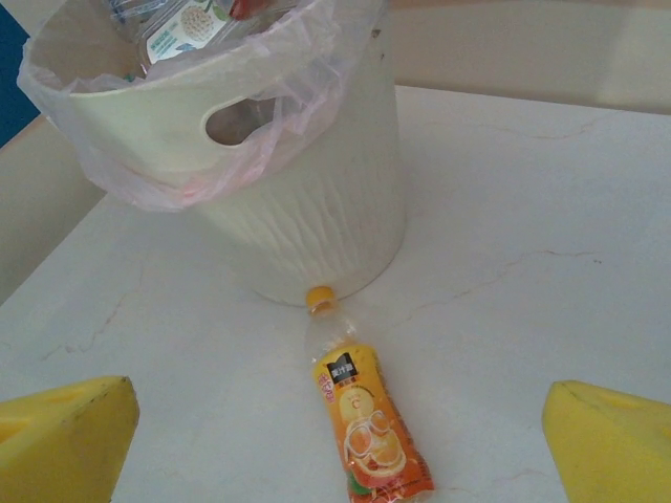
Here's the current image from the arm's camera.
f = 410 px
1. For the counter at (x=482, y=398) and the pinkish liner bag at (x=157, y=169), whose distance to the camera is larger?
[1] the counter
[2] the pinkish liner bag
[1] the counter
2. closer one? the spot at (x=105, y=411) / the spot at (x=91, y=114)
[1] the spot at (x=105, y=411)
[2] the spot at (x=91, y=114)
[1] the spot at (x=105, y=411)
3. how far away is the spot at (x=333, y=190) from the camera in this shot
[1] 0.613 m
[2] 0.311 m
[2] 0.311 m
4. Would you say the spot at (x=338, y=151) lies more than 0.5 m from where the camera is?
[1] Yes
[2] No
[2] No
